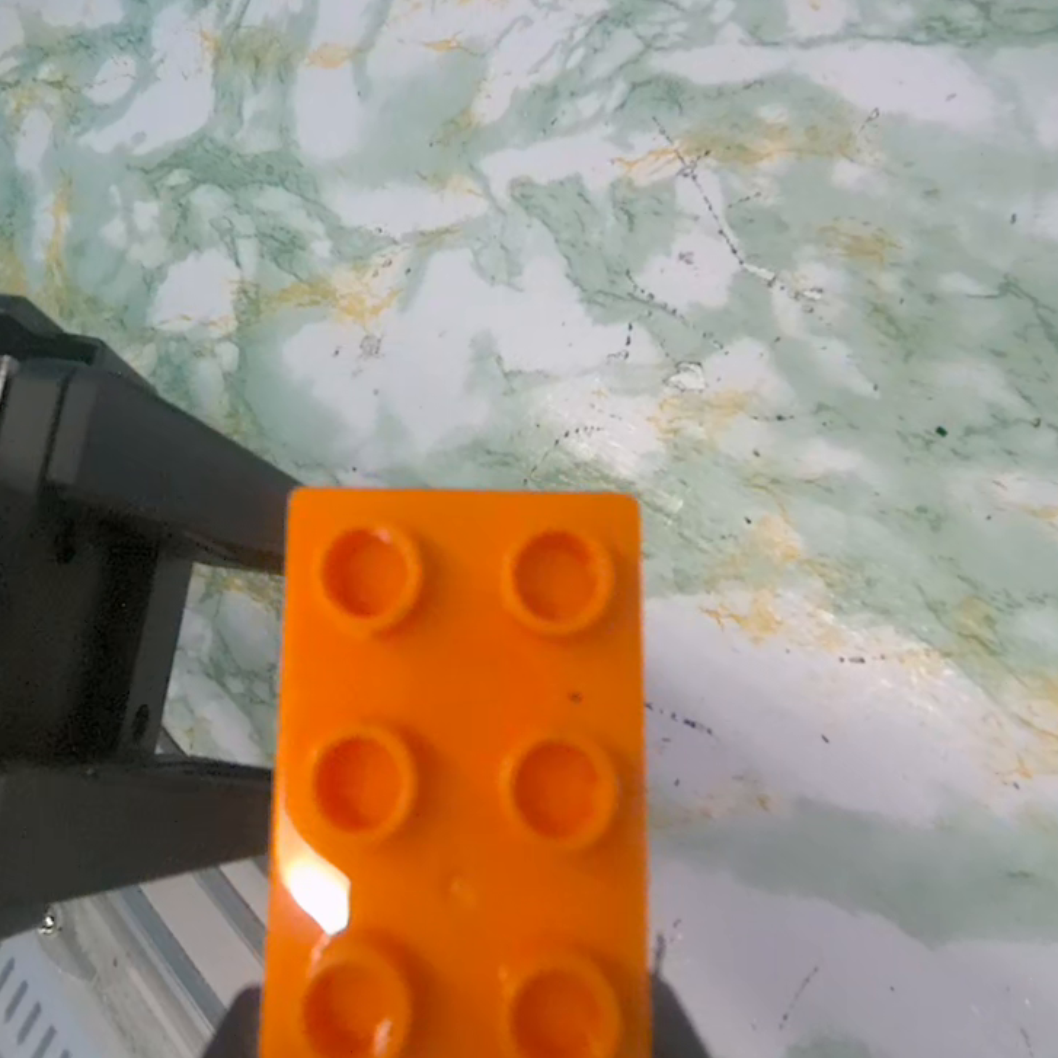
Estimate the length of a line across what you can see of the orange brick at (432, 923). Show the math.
Actual size: about 3.0 cm
Endpoints: (270, 920), (645, 928)
Size in pixels = sqrt((645 - 270)^2 + (928 - 920)^2) = 375 px
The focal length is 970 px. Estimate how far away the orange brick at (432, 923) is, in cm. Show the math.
Depth = focal length * actual size / size in pixels = 970 * 3.0 / 375 = 7.8 cm
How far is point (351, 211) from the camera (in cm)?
37.7
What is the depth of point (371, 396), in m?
0.35
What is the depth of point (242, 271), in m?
0.40
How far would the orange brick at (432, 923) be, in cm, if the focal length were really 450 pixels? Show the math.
Depth = focal length * actual size / size in pixels = 450 * 3.0 / 375 = 3.6 cm
